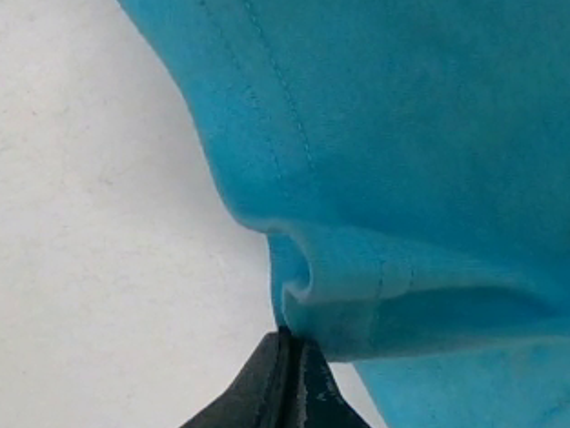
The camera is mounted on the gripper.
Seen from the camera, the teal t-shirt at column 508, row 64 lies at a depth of 0.121 m.
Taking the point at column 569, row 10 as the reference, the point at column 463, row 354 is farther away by 0.051 m.
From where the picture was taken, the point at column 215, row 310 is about 0.174 m away.
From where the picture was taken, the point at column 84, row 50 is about 0.135 m away.
